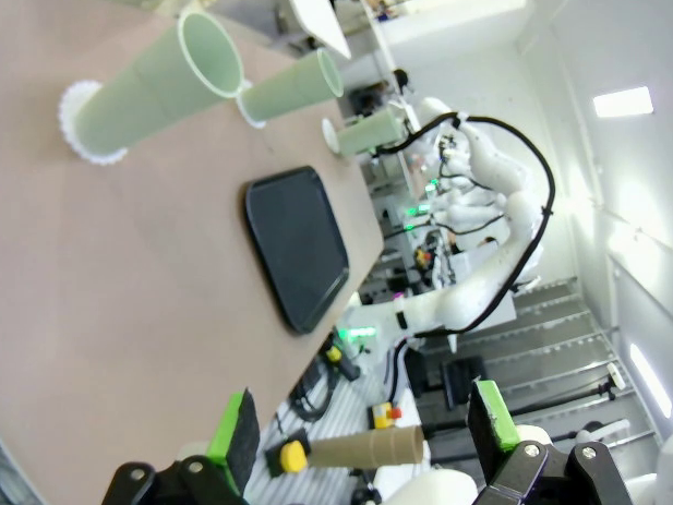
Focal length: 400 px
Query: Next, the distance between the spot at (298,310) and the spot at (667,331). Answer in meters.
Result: 3.874 meters
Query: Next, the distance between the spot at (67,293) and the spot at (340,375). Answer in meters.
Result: 0.879 meters
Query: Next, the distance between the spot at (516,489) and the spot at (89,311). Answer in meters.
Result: 0.345 meters
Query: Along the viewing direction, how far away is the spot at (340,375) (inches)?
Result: 42.2 inches
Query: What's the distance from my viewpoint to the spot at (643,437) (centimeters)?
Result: 263.9 centimeters
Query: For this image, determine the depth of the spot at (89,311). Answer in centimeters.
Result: 30.4 centimeters
